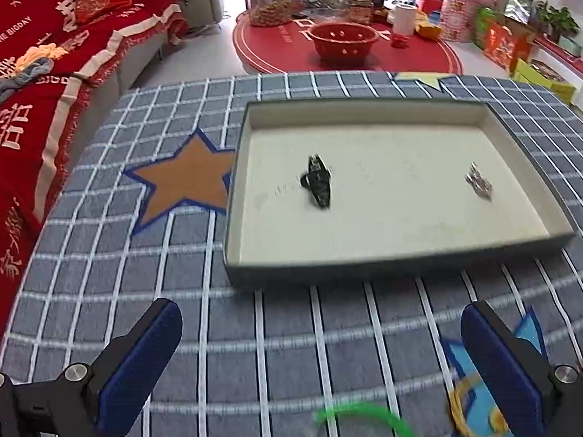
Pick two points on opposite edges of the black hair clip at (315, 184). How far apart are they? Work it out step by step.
Real size ~ 4.3 cm
Edges: (315, 155), (315, 204)
Apparent size = 204 - 155 = 49 px
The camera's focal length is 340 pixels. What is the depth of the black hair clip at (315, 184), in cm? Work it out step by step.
Depth = focal length * real size / apparent size = 340 * 4.3 / 49 = 29.8 cm
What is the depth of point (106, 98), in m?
1.069
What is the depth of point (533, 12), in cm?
184.0
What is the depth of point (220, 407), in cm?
17.3
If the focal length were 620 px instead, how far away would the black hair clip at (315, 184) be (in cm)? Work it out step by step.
Depth = focal length * real size / apparent size = 620 * 4.3 / 49 = 54.4 cm
